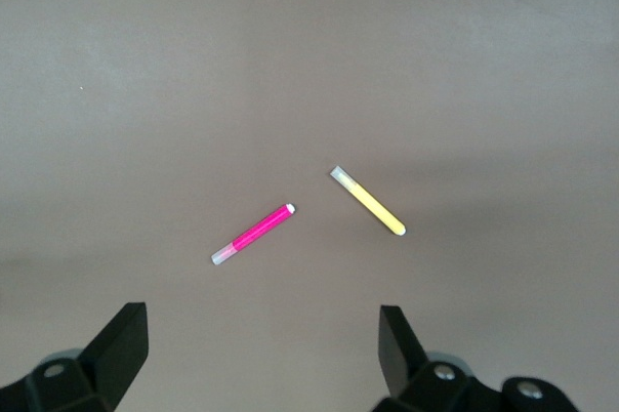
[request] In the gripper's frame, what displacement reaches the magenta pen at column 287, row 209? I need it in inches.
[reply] 0.2 inches right, 1.4 inches down and 14.5 inches forward
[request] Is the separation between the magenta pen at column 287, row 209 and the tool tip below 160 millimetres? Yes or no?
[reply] no
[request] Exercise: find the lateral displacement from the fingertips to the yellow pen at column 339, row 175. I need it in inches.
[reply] 3.0 inches right
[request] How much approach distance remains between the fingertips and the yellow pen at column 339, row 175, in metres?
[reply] 0.369 metres
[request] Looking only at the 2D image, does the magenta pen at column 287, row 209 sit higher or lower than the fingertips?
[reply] higher
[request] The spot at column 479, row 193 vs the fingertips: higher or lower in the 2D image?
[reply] higher
